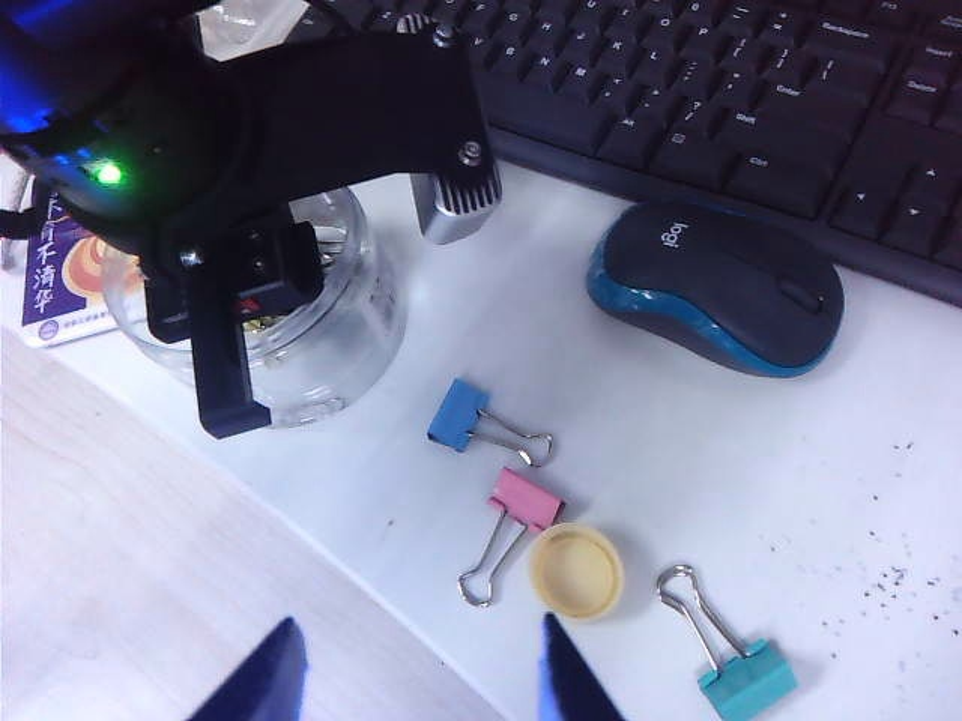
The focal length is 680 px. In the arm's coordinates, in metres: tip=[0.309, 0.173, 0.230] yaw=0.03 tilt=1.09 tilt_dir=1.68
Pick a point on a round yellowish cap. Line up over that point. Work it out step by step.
Round yellowish cap: at (576, 570)
Going straight down, the gripper lands at: (530, 710)
Offset right in the picture ≈ 0.016 m
Offset up in the picture ≈ 0.044 m
Picture right, in the arm's axes = (cos(yaw), sin(yaw)) = (cos(0.03), sin(0.03)) = (1.000, 0.030)
Picture up, in the arm's axes = (-sin(yaw), cos(yaw)) = (-0.030, 1.000)
Move = offset right * picture right + offset up * picture up = 0.016 * (1.000, 0.030) + 0.044 * (-0.030, 1.000) = (0.015, 0.044) m
New position = tip + move = (0.309, 0.173) + (0.015, 0.044) = (0.324, 0.217) m
Distance to move = sqrt(0.015^2 + 0.044^2) = 0.046 m
Already lined up (within 0.02 m)? 0.046 >= 0.02, so no
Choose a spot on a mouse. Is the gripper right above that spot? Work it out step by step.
Mouse: at (726, 284)
Going straight down, the gripper lands at: (530, 710)
Offset right in the picture ≈ 0.076 m
Offset up in the picture ≈ 0.137 m
Picture right, in the arm's axes = (cos(yaw), sin(yaw)) = (cos(0.03), sin(0.03)) = (1.000, 0.030)
Picture up, in the arm's axes = (-sin(yaw), cos(yaw)) = (-0.030, 1.000)
Move = offset right * picture right + offset up * picture up = 0.076 * (1.000, 0.030) + 0.137 * (-0.030, 1.000) = (0.072, 0.139) m
New position = tip + move = (0.309, 0.173) + (0.072, 0.139) = (0.381, 0.312) m
Distance to move = sqrt(0.072^2 + 0.139^2) = 0.157 m
Lined up (within 0.02 m)? 0.157 >= 0.02, so no
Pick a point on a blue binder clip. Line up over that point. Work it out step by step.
Blue binder clip: at (462, 409)
Going straight down, the gripper lands at: (530, 710)
Offset right in the picture ≈ -0.026 m
Offset up in the picture ≈ 0.105 m
Picture right, in the arm's axes = (cos(yaw), sin(yaw)) = (cos(0.03), sin(0.03)) = (1.000, 0.030)
Picture up, in the arm's axes = (-sin(yaw), cos(yaw)) = (-0.030, 1.000)
Move = offset right * picture right + offset up * picture up = -0.026 * (1.000, 0.030) + 0.105 * (-0.030, 1.000) = (-0.029, 0.104) m
New position = tip + move = (0.309, 0.173) + (-0.029, 0.104) = (0.280, 0.277) m
Distance to move = sqrt((-0.029)^2 + 0.104^2) = 0.108 m
Already lined up (within 0.02 m)? 0.108 >= 0.02, so no
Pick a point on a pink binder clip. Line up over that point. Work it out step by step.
Pink binder clip: at (519, 499)
Going straight down, the gripper lands at: (530, 710)
Offset right in the picture ≈ -0.003 m
Offset up in the picture ≈ 0.068 m
Picture right, in the arm's axes = (cos(yaw), sin(yaw)) = (cos(0.03), sin(0.03)) = (1.000, 0.030)
Picture up, in the arm's axes = (-sin(yaw), cos(yaw)) = (-0.030, 1.000)
Move = offset right * picture right + offset up * picture up = -0.003 * (1.000, 0.030) + 0.068 * (-0.030, 1.000) = (-0.005, 0.068) m
New position = tip + move = (0.309, 0.173) + (-0.005, 0.068) = (0.304, 0.241) m
Distance to move = sqrt((-0.005)^2 + 0.068^2) = 0.068 m
Already lined up (within 0.02 m)? 0.068 >= 0.02, so no
